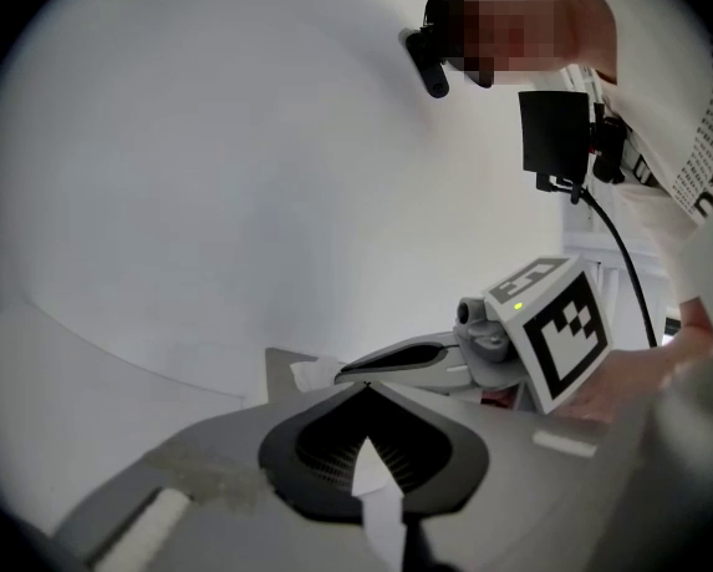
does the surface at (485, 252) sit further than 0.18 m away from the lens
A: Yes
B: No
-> A
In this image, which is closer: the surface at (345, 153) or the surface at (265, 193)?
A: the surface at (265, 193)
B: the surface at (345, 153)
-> A
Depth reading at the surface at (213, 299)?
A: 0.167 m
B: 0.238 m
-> A
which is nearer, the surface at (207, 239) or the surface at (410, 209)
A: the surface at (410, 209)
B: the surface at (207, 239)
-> B
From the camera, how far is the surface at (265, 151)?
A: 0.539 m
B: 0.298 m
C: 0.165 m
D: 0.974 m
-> C
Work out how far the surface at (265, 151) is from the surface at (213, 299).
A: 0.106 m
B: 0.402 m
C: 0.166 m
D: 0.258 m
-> C
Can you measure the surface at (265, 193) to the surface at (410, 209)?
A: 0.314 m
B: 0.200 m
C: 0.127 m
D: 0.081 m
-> B
